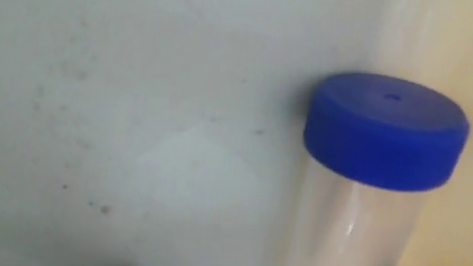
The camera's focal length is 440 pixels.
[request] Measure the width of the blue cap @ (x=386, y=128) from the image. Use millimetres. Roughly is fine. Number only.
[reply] 32
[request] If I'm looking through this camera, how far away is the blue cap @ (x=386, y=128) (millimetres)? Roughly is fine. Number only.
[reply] 84
